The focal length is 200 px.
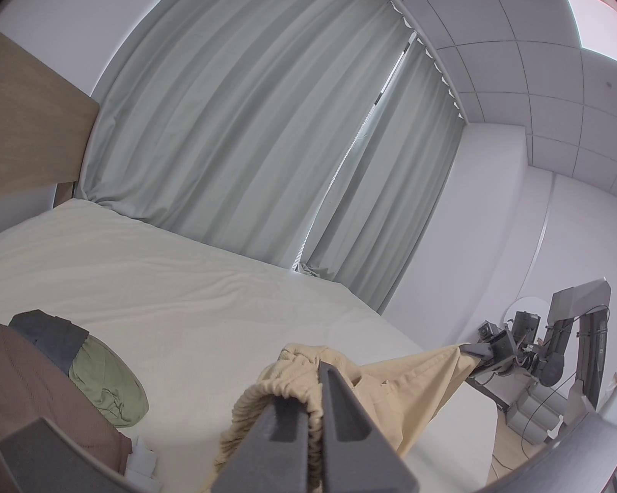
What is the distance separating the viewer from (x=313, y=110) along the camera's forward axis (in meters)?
1.12

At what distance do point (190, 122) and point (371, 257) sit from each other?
1720mm

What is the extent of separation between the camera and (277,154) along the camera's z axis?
3.656 ft

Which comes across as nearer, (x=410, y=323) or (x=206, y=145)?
(x=206, y=145)

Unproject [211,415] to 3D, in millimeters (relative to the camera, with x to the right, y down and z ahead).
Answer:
(-161, 271, 234)

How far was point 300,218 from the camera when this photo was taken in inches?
52.67

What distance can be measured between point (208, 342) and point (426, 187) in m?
2.25

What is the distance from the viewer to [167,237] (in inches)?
33.66

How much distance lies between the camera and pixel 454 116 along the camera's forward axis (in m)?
1.79

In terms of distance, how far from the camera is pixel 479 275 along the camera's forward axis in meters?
1.61

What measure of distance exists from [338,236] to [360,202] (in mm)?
312

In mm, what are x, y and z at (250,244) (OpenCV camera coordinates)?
(-369, -16, 1247)

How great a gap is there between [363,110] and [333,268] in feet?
4.11

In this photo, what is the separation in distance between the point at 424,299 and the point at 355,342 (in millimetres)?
1583

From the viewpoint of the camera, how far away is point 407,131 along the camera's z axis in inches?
58.47

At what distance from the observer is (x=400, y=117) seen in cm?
140.3

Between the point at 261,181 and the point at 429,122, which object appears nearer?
the point at 261,181

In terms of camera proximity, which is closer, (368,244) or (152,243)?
(152,243)

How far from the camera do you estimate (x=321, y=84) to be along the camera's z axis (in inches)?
41.90

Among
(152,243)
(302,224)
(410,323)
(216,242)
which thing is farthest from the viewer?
(410,323)

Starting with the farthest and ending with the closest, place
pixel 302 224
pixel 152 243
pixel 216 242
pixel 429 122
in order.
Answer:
1. pixel 429 122
2. pixel 302 224
3. pixel 216 242
4. pixel 152 243

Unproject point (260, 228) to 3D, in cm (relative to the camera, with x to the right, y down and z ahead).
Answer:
(-30.3, -11.7, 123.6)

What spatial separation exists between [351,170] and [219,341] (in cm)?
134.8
